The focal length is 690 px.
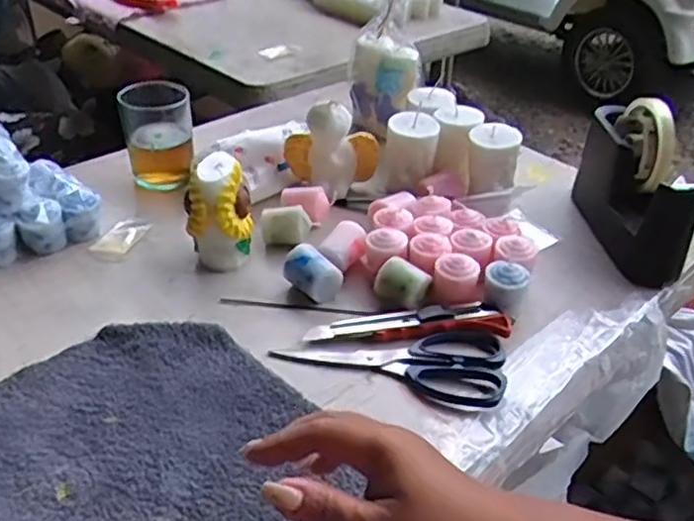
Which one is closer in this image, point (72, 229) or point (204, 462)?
point (204, 462)

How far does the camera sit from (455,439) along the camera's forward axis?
0.49m

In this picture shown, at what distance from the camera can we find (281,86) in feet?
3.44

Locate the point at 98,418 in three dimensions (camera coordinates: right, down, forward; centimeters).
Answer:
(-17.6, 11.2, 50.1)

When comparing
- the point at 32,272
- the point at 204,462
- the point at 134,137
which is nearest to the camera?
the point at 204,462

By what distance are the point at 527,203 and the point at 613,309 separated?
7.56 inches

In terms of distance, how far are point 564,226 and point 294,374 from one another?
359 millimetres

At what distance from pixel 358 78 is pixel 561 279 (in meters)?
0.40

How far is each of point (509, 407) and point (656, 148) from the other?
0.977 ft

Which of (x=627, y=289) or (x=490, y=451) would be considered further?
(x=627, y=289)

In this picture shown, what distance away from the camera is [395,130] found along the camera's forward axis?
29.15 inches

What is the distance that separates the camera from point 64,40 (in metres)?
1.84

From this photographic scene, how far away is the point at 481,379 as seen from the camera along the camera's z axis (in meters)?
0.53

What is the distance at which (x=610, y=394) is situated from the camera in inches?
25.65

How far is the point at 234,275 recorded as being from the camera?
2.146 ft

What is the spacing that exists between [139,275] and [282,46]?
24.42 inches

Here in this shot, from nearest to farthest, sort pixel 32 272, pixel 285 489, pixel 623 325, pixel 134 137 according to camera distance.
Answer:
1. pixel 285 489
2. pixel 623 325
3. pixel 32 272
4. pixel 134 137

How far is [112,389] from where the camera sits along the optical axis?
20.63 inches

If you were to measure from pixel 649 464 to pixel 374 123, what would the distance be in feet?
1.97

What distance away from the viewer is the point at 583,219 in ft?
2.39

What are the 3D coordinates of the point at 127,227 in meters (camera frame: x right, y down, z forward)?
(-0.221, -0.033, 0.711)

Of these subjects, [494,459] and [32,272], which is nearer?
[494,459]

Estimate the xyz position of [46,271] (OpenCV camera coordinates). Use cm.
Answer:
(-27.8, 1.1, 65.9)
